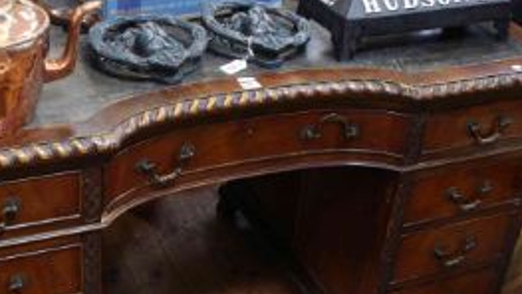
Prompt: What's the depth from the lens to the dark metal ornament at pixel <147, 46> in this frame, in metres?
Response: 2.695 metres

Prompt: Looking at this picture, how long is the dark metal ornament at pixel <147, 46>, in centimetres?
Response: 22.8 centimetres

